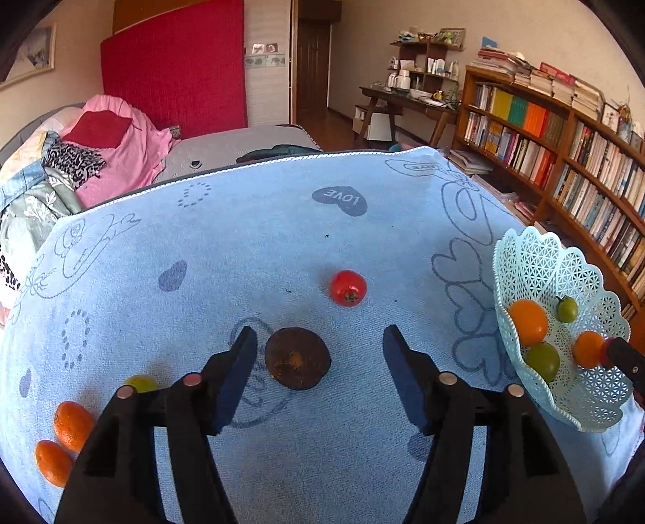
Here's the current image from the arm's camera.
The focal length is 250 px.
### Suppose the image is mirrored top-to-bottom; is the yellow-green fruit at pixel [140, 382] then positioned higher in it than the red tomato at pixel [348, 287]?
yes

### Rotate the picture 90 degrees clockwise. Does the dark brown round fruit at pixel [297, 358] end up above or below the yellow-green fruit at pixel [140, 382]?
below

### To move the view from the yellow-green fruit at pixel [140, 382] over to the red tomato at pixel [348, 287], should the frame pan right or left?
right

